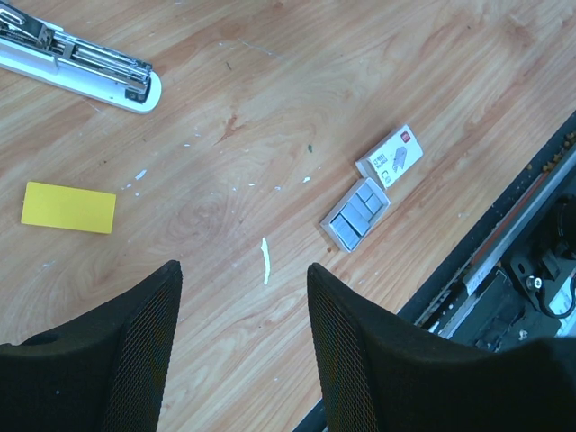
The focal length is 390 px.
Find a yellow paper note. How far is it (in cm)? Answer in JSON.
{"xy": [69, 207], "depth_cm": 23.0}
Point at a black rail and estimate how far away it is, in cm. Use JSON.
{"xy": [516, 194], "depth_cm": 40.1}
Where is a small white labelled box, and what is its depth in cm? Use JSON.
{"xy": [391, 156], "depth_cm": 31.5}
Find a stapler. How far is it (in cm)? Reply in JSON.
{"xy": [72, 63], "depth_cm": 22.6}
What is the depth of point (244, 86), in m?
0.291
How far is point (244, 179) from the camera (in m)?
0.285
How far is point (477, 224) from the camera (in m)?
0.379
